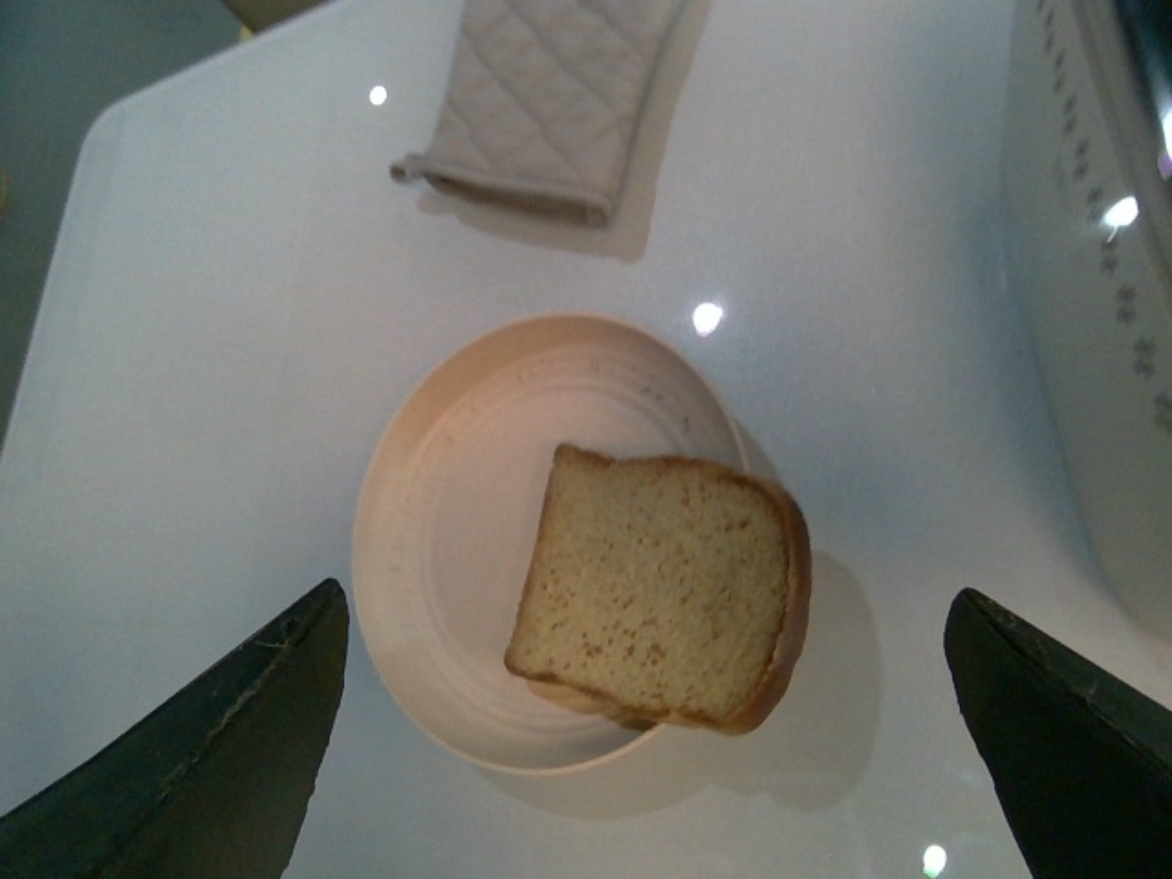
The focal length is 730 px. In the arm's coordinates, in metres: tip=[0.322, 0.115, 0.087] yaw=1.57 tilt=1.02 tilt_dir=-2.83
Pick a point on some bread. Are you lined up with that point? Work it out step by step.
Bread: at (665, 599)
Spot straight below the gripper: (864, 724)
Error right in the picture ≈ -0.066 m
Error up in the picture ≈ 0.047 m
Picture right, in the arm's axes = (cos(yaw), sin(yaw)) = (cos(1.57), sin(1.57)) = (0.001, 1.000)
Picture up, in the arm's axes = (-sin(yaw), cos(yaw)) = (-1.000, 0.001)
Move = error right · picture right + error up · picture up = -0.066 · (0.001, 1.000) + 0.047 · (-1.000, 0.001) = (-0.047, -0.066) m
Goal = tip + move = (0.322, 0.115) + (-0.047, -0.066) = (0.275, 0.049) m
Length of the move = √((-0.047)² + (-0.066)²) = 0.081 m
Lined up (within 0.02 m)? 0.081 ≥ 0.02, so no
